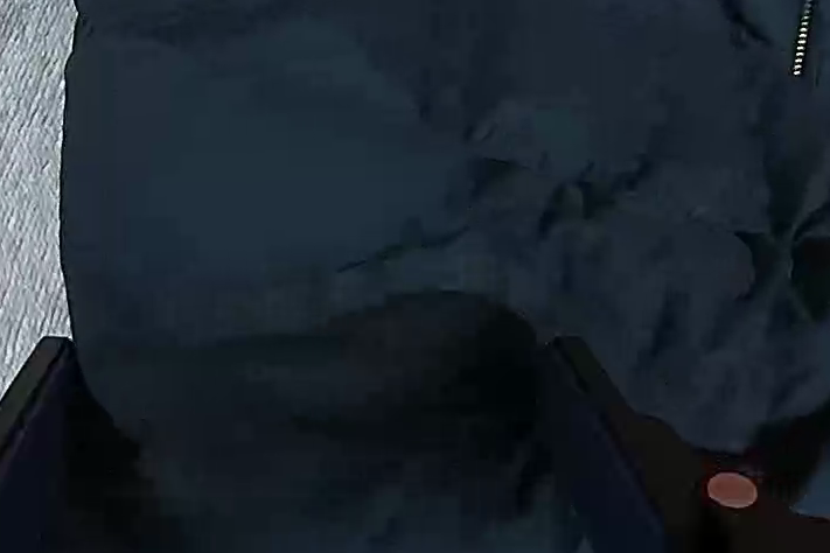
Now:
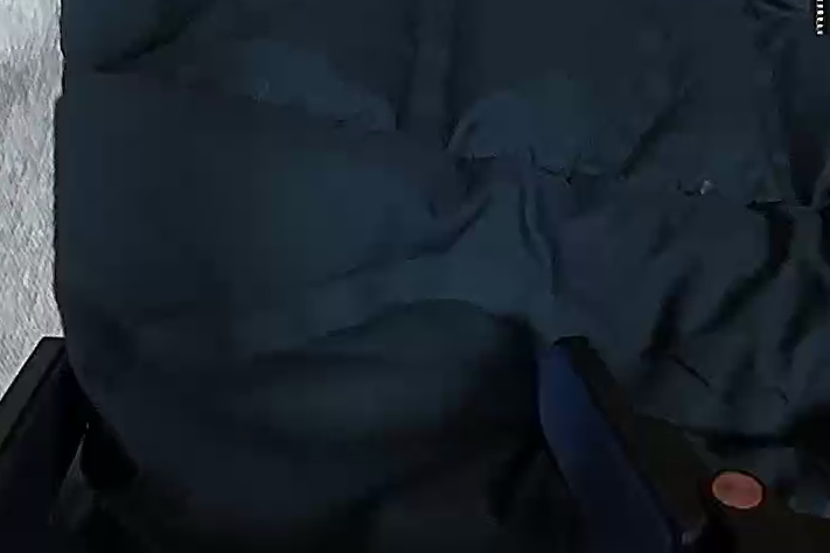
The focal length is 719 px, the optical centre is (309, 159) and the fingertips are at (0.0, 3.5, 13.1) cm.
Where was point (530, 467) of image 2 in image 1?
[521, 460]
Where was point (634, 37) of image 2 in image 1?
[638, 57]
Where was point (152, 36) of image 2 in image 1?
out of view
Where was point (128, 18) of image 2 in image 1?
out of view
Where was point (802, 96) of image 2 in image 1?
[785, 135]
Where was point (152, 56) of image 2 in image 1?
[177, 16]
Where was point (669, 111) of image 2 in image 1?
[667, 133]
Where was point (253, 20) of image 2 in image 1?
out of view
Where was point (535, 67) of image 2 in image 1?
[549, 74]
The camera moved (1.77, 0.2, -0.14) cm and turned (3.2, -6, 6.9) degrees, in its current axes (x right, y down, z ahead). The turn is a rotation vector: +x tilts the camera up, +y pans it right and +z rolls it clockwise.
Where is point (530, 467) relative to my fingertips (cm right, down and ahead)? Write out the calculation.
In image 1: (521, 460)
Lens distortion: large, but it mostly cancels out here
Corrected for the turn = (521, 460) rotated by (-3.2, 6, -6.9) degrees = (652, 487)
Parallax in x = 652 - 530 = 122 px
Pixels from centre = 652 - 309 = 343 px
Depth = (focal length · move right - pixels from centre · move ahead) / parallax = (719 · 1.77 - 343 · (-0.14)) / 122 = (1272.63 - (-48.02)) / 122 = 1320.65 / 122 = 10.8 cm
Right of the camera ≈ 3.7 cm
Down from the camera ≈ 5.1 cm
Offset = (right, down, depth) - fingertips = (3.7, 5.1, 10.8) - (0.0, 3.5, 13.1) = (3.7, 1.6, -2.3) cm
Between the fingers? maybe
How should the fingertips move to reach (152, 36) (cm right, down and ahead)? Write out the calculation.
In image 1: out of view, so can't triangulate
Depth by eye ≈ 13.8 cm
Right of the camera = (x - centre x) · depth / focal length = (152 - 309) · 13.8 / 719 = -3.0 cm
Down from the camera = (y - centre y) · depth / focal length = (36 - 159) · 13.8 / 719 = -2.4 cm
Offset = (right, down, depth) - fingertips = (-3.0, -2.4, 13.8) - (0.0, 3.5, 13.1) = (-3.0, -5.9, 0.7) cm
Between the fingers? no
